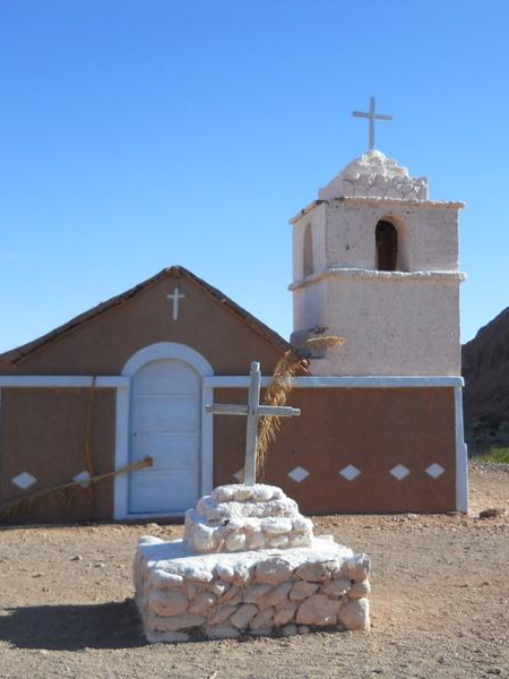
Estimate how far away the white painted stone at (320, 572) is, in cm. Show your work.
Opposite edges: (295, 573), (339, 571)
Physical size ≈ 34.5 cm
Size in the image = √((339 − 295)² + (573 − 571)²) = 44 px
Focal length ≈ 970 px
Distance from the camera = focal length × physical size ÷ size in the image = 970 × 34.5 ÷ 44 = 760.6 cm
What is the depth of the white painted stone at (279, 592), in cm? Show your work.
Opposite edges: (264, 601), (295, 582)
Physical size ≈ 28.1 cm
Size in the image = √((295 − 264)² + (601 − 582)²) = 36 px
Distance from the camera = focal length × physical size ÷ size in the image = 970 × 28.1 ÷ 36 = 757.1 cm
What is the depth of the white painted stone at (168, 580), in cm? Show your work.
Opposite edges: (150, 578), (183, 579)
Physical size ≈ 25.1 cm
Size in the image = √((183 − 150)² + (579 − 578)²) = 33 px
Distance from the camera = focal length × physical size ÷ size in the image = 970 × 25.1 ÷ 33 = 737.8 cm
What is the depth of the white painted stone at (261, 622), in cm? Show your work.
Opposite edges: (261, 608), (261, 635)
Physical size ≈ 20.3 cm
Size in the image = 635 − 608 = 27 px
Distance from the camera = focal length × physical size ÷ size in the image = 970 × 20.3 ÷ 27 = 729.3 cm
